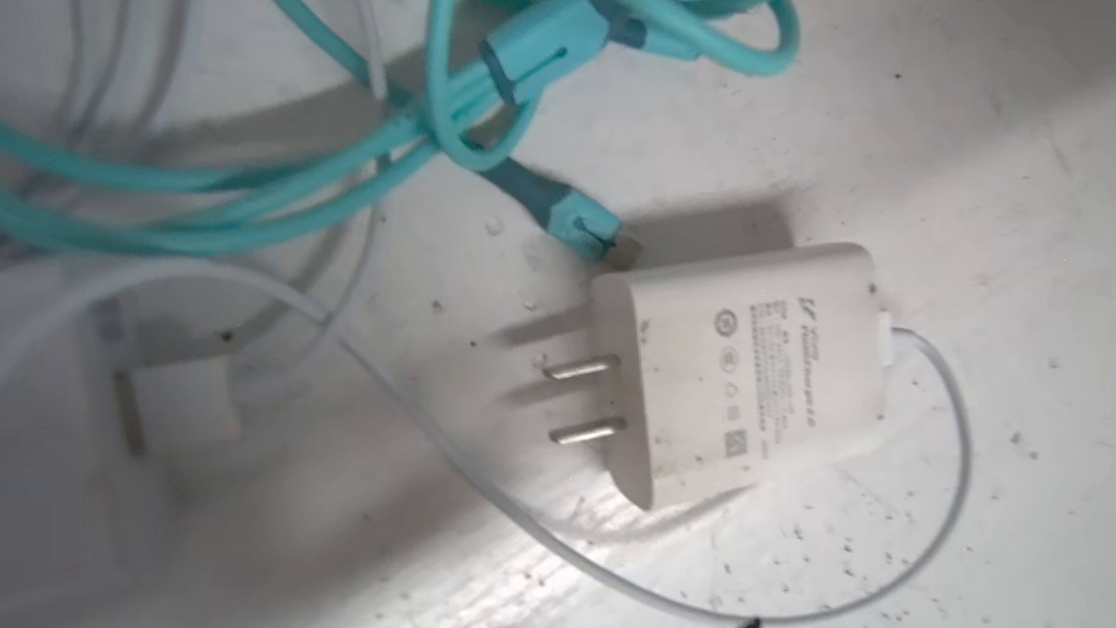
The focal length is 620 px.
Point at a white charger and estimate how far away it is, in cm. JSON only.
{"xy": [743, 348], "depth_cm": 12.7}
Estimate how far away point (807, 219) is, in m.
0.159
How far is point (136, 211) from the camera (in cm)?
11.2
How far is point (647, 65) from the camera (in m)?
0.142
